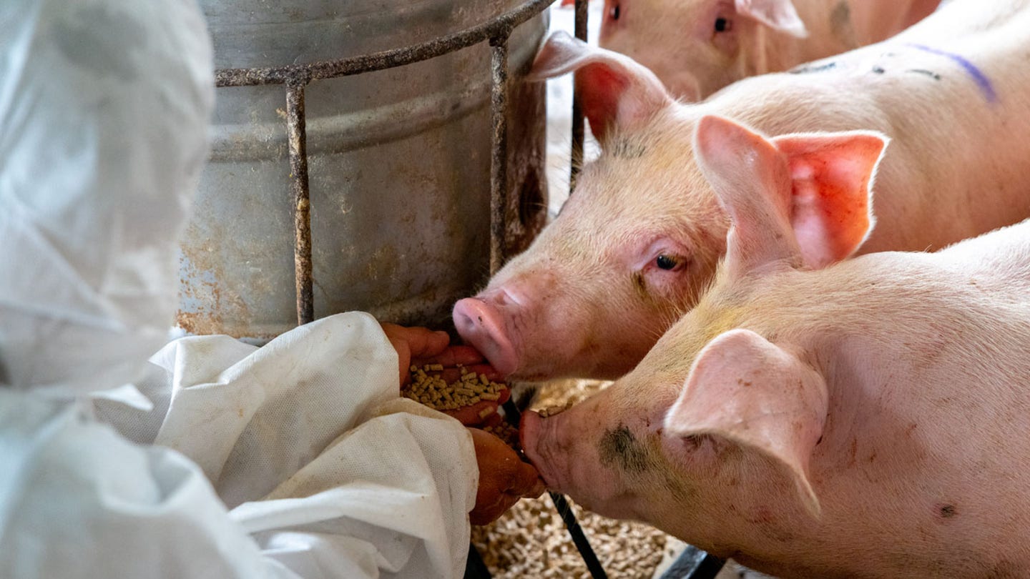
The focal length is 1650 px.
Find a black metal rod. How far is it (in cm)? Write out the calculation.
Location: (301, 199)
Opposite edges: (295, 81), (305, 322)
Apparent span = √((305 - 295)² + (322 - 81)²) = 241 px
True span ≈ 25.0 cm
Distance from the camera = focal length × true span / apparent span = 1650 × 25.0 / 241 = 171.2 cm
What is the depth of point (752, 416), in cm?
146.4
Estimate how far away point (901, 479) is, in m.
1.619
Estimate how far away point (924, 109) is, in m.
2.110
